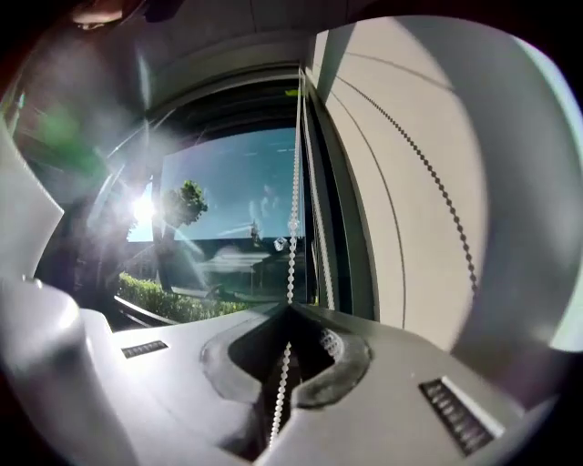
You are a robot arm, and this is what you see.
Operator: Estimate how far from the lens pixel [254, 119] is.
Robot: approximately 48.2 centimetres
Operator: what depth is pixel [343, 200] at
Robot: approximately 22.8 centimetres
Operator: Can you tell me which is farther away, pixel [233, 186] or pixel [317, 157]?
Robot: pixel [233, 186]
